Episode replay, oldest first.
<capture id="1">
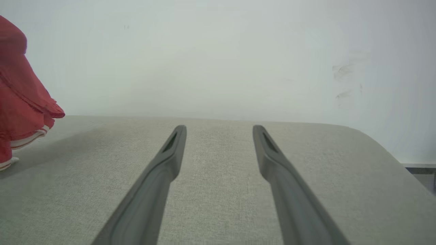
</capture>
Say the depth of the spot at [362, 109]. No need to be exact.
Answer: 59 cm.
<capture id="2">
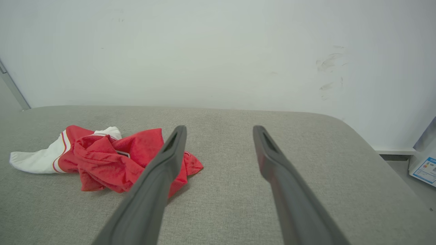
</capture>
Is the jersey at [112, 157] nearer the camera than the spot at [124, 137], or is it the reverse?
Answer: The jersey at [112, 157].
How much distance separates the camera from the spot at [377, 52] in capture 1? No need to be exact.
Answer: 50 cm.
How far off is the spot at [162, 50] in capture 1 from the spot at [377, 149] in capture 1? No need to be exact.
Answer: 67 cm.
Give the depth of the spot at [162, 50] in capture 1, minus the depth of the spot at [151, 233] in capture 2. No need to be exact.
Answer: 51 cm.
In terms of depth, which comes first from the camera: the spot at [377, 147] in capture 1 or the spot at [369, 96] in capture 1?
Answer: The spot at [377, 147] in capture 1.
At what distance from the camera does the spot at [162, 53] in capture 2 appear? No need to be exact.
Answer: 62 cm.
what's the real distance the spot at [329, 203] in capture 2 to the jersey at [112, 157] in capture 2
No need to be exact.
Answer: 33 cm.
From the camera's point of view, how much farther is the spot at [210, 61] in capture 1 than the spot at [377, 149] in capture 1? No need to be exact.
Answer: 21 cm.
